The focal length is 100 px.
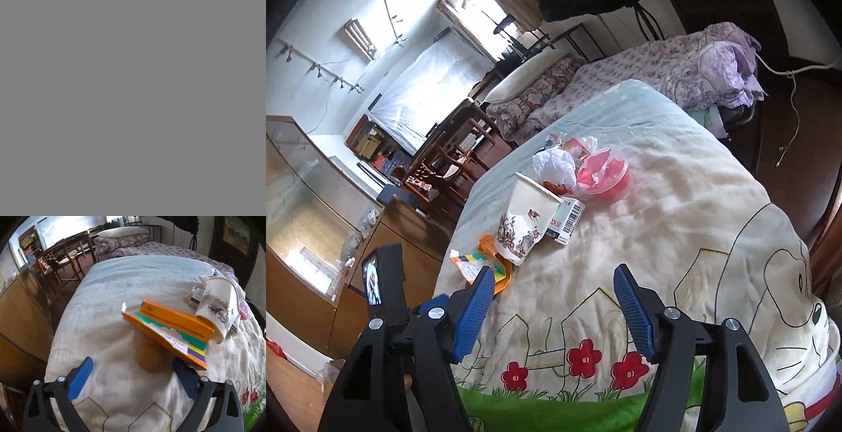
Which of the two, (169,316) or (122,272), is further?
(122,272)

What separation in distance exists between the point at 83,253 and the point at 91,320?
9.312 feet

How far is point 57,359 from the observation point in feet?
0.400

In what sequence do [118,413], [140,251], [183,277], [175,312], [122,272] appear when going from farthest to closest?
[140,251], [122,272], [183,277], [175,312], [118,413]

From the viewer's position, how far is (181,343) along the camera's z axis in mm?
92

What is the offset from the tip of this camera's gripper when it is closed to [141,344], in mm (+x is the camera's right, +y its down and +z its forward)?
(11, -15, -8)

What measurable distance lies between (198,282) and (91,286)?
0.250 m

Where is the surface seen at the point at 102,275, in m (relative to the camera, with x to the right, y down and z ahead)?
(-0.078, -0.137, 0.231)

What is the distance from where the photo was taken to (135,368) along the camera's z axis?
10.8 centimetres

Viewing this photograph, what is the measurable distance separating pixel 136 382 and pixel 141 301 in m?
0.120

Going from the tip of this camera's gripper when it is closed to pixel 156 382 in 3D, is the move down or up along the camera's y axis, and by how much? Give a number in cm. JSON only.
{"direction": "down", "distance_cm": 2.3}

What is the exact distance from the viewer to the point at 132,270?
0.224 metres

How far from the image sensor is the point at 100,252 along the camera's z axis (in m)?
1.019

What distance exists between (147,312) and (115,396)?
11.1cm

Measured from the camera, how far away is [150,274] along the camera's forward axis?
20.8 centimetres

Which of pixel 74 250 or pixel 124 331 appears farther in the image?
pixel 74 250

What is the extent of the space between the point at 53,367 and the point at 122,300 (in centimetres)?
16.0

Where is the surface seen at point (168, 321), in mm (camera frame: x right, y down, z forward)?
(42, -9, 116)

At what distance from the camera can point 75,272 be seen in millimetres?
961

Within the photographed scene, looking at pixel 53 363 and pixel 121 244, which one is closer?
pixel 53 363

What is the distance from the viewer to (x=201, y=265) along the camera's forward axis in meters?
0.238

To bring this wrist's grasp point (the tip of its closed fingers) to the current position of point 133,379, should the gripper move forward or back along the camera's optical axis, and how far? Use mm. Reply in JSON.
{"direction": "back", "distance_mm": 29}

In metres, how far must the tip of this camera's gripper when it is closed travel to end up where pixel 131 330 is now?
0.032

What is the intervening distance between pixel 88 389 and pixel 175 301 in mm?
179

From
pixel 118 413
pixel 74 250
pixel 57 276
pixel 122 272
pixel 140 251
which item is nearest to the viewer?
pixel 118 413

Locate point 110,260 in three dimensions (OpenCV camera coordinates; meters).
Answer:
(-0.078, -0.227, 0.283)

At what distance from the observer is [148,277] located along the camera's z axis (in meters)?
0.201
